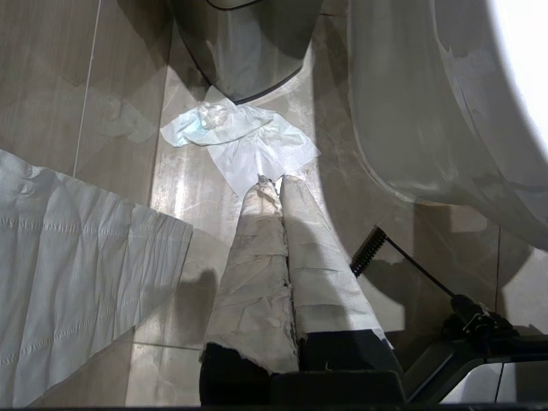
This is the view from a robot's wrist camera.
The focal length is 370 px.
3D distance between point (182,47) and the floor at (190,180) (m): 0.25
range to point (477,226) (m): 0.69
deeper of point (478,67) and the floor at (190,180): floor at (190,180)
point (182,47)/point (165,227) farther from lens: point (182,47)
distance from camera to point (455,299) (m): 0.55
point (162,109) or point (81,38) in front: point (81,38)
